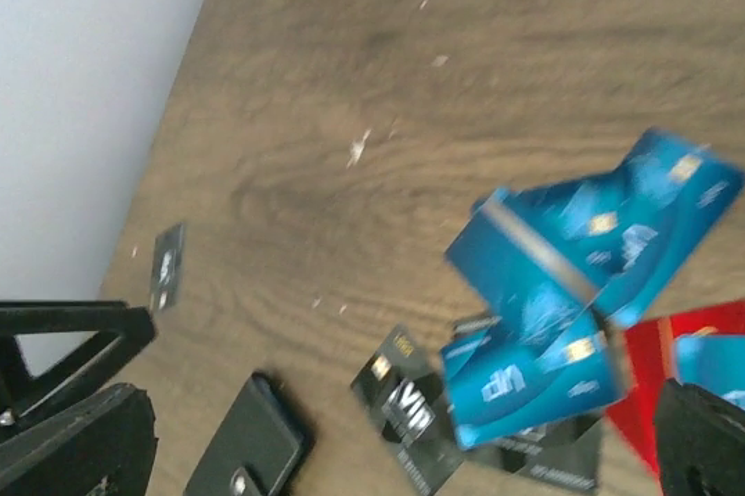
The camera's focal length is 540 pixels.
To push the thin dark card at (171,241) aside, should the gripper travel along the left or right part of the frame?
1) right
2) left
2

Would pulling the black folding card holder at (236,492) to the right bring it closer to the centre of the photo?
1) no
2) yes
2

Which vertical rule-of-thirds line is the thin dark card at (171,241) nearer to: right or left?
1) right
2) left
2

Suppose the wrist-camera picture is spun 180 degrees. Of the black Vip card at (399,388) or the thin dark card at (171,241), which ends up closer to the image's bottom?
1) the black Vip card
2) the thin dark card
2

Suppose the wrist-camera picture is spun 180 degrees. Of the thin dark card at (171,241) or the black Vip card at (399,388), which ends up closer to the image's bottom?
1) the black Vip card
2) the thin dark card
2

